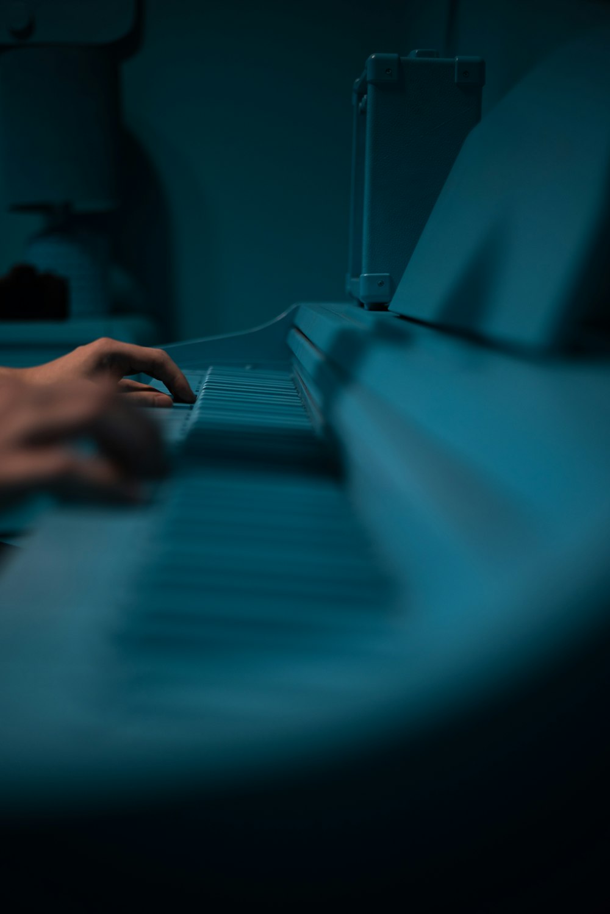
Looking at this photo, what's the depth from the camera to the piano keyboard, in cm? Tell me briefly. The piano keyboard is at a depth of 160cm.
